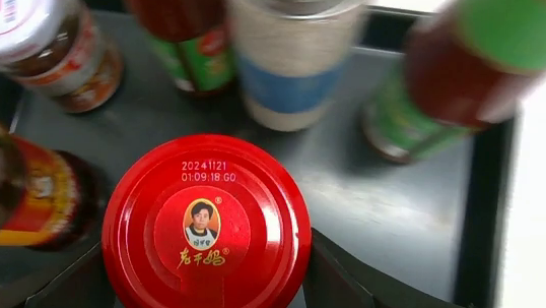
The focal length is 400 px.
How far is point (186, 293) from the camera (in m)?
0.109
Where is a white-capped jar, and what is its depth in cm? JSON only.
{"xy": [14, 11], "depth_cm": 19.3}
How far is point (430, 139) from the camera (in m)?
0.195
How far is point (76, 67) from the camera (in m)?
0.232
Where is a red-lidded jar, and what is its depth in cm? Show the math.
Location: (206, 234)
Edges: (103, 240), (310, 240)
Size in pixels = 310 - 103 = 207 px
Physical size ≈ 6.0 cm
Distance = focal length × physical size / size in pixels = 400 × 6.0 / 207 = 11.6 cm
